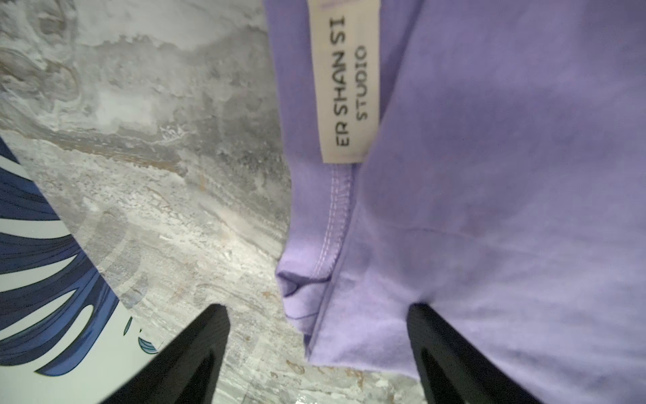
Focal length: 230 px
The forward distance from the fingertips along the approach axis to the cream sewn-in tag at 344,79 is 1cm.
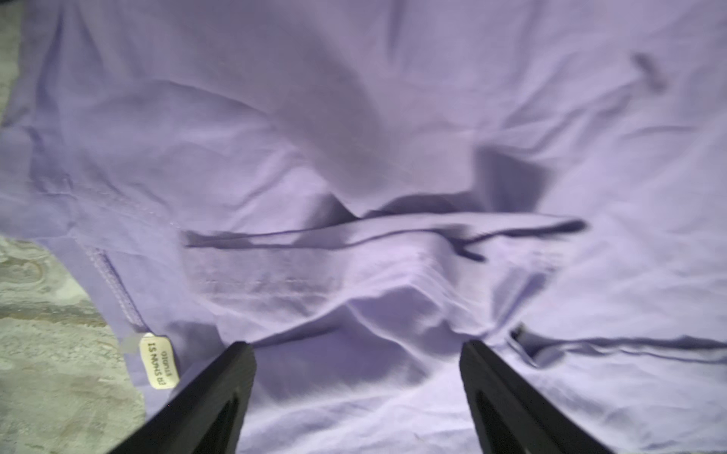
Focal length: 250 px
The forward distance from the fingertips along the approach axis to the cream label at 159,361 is 4cm.
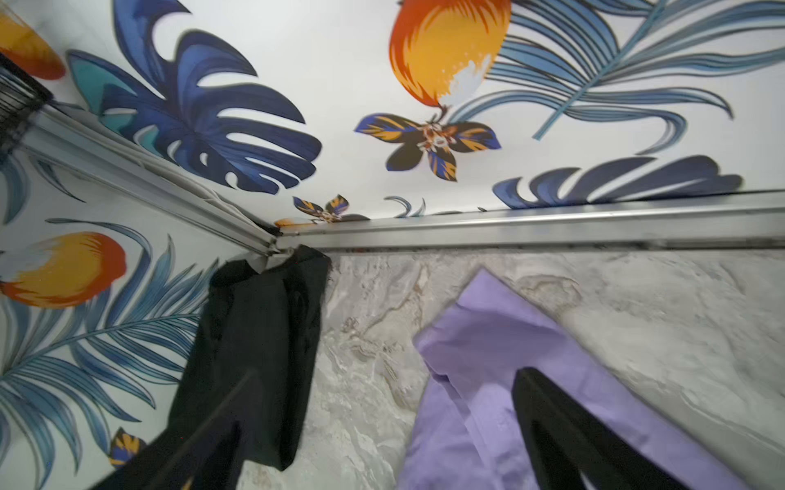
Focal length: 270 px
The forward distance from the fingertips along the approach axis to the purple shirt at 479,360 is 12cm.
